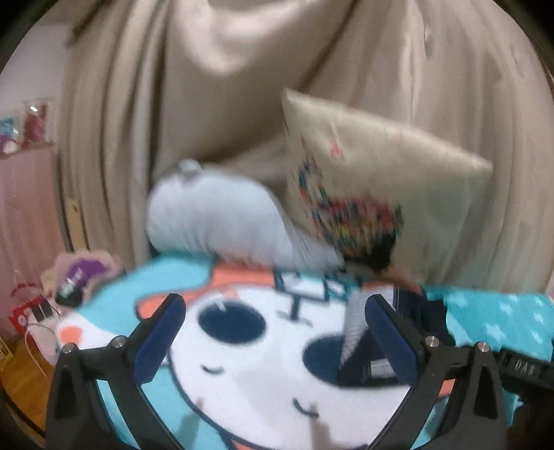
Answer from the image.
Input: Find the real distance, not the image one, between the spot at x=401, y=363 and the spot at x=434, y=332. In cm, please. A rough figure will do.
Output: My estimate is 20 cm.
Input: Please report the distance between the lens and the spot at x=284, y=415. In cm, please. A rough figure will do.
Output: Its depth is about 15 cm.
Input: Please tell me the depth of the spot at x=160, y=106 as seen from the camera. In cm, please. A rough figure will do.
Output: Around 37 cm.
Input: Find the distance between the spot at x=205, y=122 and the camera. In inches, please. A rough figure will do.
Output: Looks like 15 in.
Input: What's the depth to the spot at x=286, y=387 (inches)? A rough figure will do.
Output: Roughly 7 in.
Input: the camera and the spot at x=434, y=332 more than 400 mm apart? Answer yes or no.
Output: No.
